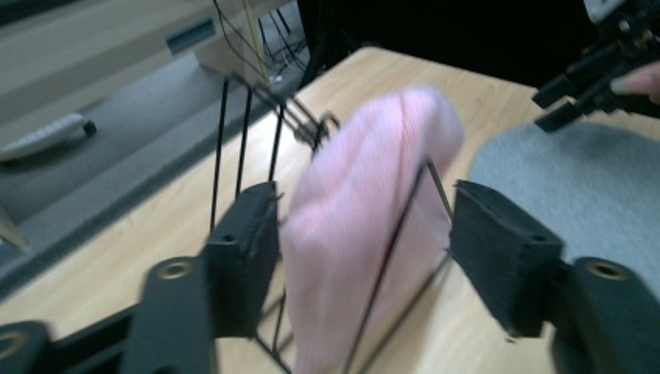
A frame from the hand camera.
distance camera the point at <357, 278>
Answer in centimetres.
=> Maybe 16.5 cm.
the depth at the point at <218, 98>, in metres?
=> Roughly 1.649 m.
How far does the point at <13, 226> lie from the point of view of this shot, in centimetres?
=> 116.3 cm from the camera.
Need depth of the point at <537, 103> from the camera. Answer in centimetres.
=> The camera is 40.0 cm from the point at <537, 103>.
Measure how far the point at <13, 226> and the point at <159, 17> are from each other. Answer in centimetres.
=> Straight line: 88.7 cm.
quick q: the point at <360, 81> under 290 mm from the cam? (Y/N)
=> N
